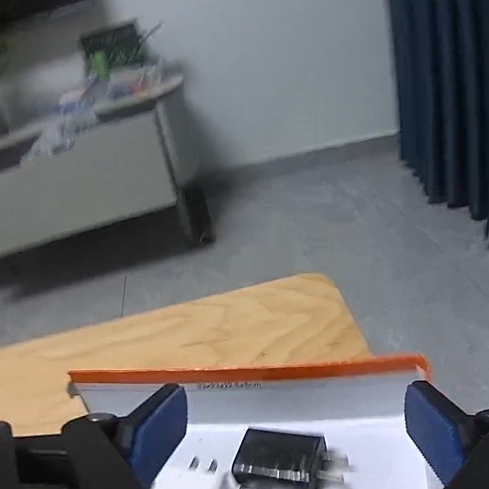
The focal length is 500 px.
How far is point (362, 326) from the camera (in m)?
0.900
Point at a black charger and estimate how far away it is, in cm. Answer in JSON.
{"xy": [283, 462], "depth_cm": 22.9}
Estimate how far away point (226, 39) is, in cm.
129.5
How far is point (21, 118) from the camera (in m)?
1.236
